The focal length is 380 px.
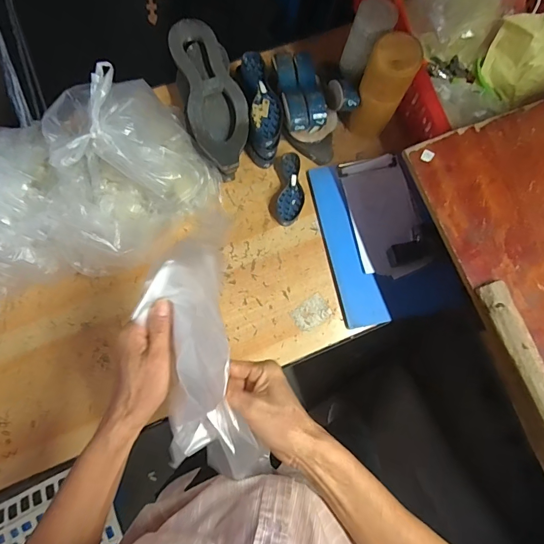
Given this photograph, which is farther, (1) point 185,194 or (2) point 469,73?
(2) point 469,73

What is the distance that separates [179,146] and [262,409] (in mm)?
492

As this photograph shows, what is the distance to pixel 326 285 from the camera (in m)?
0.713

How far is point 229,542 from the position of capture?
31.6 centimetres

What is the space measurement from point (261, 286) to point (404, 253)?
272mm

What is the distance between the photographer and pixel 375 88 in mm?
617

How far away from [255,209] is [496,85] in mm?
520

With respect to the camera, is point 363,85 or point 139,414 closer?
point 139,414

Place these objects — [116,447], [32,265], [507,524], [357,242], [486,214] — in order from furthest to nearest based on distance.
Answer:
[507,524] → [357,242] → [32,265] → [486,214] → [116,447]

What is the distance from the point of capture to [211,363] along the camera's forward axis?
1.170 ft

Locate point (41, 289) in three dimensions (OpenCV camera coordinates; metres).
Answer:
(-0.414, 0.032, 0.682)

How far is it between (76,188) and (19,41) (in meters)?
1.046

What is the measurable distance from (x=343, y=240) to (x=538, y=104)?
35.7 cm

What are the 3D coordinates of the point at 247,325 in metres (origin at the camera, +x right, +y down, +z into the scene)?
(-0.045, 0.098, 0.692)

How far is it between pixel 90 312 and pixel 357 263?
49.7 cm

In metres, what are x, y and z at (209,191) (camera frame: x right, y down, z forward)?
(-0.115, -0.147, 0.692)

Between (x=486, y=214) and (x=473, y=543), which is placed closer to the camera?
(x=486, y=214)

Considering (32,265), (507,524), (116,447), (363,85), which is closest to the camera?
(116,447)

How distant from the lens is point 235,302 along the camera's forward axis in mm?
700

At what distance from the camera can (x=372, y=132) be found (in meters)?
0.706

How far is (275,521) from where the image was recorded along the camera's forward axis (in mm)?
329

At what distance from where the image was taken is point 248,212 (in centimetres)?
72.6

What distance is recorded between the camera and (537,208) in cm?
52.9
